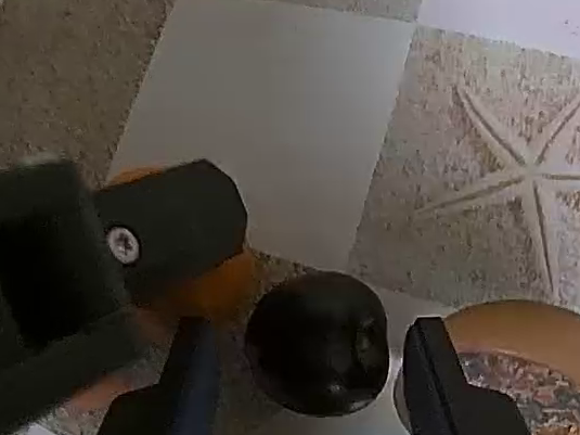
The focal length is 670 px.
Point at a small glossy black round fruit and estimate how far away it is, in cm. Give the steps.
Location: (317, 333)
Edge pixels: (312, 274), (320, 416)
Size in the image = sqrt((320 - 312)^2 + (416 - 274)^2) = 142 px
Actual size: about 2.8 cm
Depth = focal length * actual size / size in the image = 670 * 2.8 / 142 = 13.2 cm
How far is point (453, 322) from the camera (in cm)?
13.6
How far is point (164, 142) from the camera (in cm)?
16.6
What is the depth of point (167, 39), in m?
0.17
